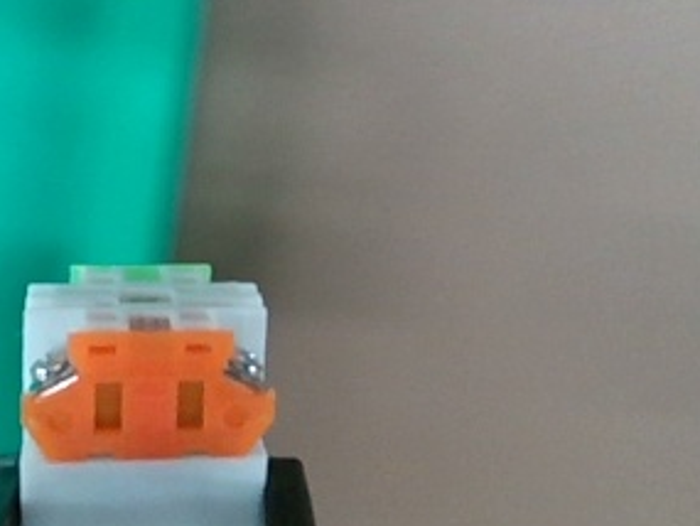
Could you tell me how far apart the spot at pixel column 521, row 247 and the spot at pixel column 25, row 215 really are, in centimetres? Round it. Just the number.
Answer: 15
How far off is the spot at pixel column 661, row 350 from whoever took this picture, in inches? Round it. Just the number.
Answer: 13
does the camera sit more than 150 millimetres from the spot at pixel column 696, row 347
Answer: Yes.
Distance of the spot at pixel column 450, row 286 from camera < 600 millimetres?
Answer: Yes.
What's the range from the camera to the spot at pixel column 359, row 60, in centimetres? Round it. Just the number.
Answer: 28
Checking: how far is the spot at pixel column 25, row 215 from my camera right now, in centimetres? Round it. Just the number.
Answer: 28
